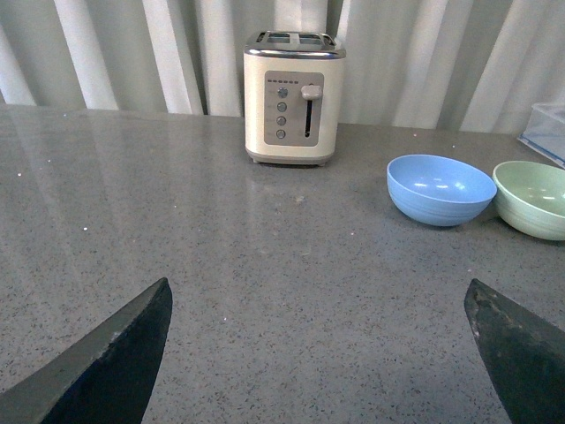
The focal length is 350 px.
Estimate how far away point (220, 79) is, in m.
0.75
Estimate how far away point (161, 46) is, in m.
0.72
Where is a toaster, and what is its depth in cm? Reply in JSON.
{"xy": [293, 70], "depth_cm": 48.5}
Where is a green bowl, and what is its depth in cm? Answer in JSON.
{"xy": [542, 185], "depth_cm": 49.5}
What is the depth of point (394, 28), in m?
0.69
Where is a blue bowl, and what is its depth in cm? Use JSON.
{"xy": [442, 192], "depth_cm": 49.4}
